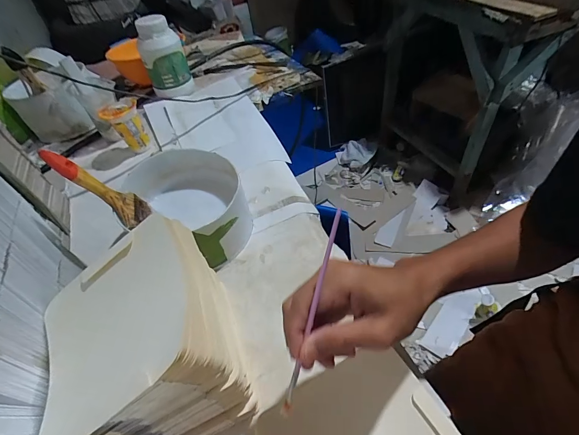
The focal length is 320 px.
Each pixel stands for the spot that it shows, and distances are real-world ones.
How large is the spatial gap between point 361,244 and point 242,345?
3.190ft

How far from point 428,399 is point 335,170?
1.395 meters

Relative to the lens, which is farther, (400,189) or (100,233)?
(400,189)

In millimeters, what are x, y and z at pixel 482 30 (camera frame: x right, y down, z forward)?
(583, -564, 970)

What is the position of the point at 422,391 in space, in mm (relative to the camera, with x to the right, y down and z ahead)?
(132, 173, 319)

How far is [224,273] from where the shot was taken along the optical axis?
1.508ft

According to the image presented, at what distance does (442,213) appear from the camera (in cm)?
132.3

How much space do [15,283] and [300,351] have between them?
29.2cm

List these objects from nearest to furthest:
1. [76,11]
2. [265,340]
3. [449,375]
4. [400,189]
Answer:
[265,340], [449,375], [400,189], [76,11]

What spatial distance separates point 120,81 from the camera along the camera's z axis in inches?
36.03

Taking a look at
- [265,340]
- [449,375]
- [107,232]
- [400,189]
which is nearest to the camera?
[265,340]

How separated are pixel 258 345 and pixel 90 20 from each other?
2.251m

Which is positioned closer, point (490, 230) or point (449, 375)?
point (490, 230)

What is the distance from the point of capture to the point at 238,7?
2278mm

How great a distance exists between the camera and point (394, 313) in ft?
0.815

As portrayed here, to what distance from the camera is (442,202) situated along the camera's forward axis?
4.454ft

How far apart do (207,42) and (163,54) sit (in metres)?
0.450

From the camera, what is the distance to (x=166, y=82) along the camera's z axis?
29.82 inches

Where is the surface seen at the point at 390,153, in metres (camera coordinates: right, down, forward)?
(0.526, -0.330, 1.671)

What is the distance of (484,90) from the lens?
1.095 metres

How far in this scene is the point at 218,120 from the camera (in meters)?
0.697

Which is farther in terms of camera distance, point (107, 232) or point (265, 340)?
point (107, 232)

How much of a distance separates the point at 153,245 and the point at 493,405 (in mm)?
420
